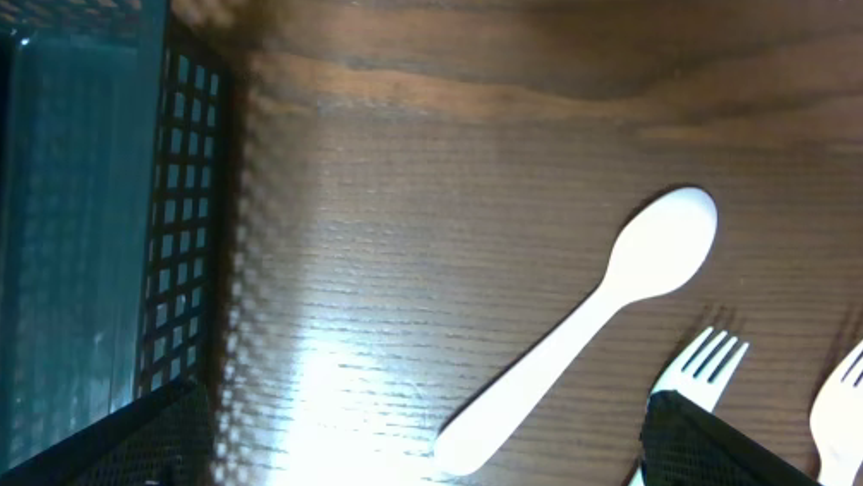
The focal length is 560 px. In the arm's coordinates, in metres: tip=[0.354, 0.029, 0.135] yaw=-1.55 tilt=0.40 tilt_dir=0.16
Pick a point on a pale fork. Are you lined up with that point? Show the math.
Pale fork: at (851, 399)
Going straight down, the gripper lands at: (443, 294)
Error right in the picture ~ 0.170 m
Error up in the picture ~ -0.042 m
Picture right, in the arm's axes = (cos(yaw), sin(yaw)) = (cos(-1.55), sin(-1.55)) = (0.021, -1.000)
Picture up, in the arm's axes = (-sin(yaw), cos(yaw)) = (1.000, 0.021)
Move = error right * picture right + error up * picture up = 0.170 * (0.021, -1.000) + (-0.042) * (1.000, 0.021) = (-0.038, -0.171) m
Target = tip + move = (0.354, 0.029) + (-0.038, -0.171) = (0.316, -0.142) m
Length of the move = sqrt((-0.038)**2 + (-0.171)**2) = 0.175 m
Lined up (within 0.02 m)? 0.175 >= 0.02, so no
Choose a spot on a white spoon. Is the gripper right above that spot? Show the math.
White spoon: at (664, 241)
Going straight down, the gripper lands at: (443, 294)
Error right in the picture ~ 0.092 m
Error up in the picture ~ 0.024 m
Picture right, in the arm's axes = (cos(yaw), sin(yaw)) = (cos(-1.55), sin(-1.55)) = (0.021, -1.000)
Picture up, in the arm's axes = (-sin(yaw), cos(yaw)) = (1.000, 0.021)
Move = error right * picture right + error up * picture up = 0.092 * (0.021, -1.000) + 0.024 * (1.000, 0.021) = (0.026, -0.091) m
Target = tip + move = (0.354, 0.029) + (0.026, -0.091) = (0.380, -0.062) m
Length of the move = sqrt(0.026**2 + (-0.091)**2) = 0.095 m
Lined up (within 0.02 m)? 0.095 >= 0.02, so no
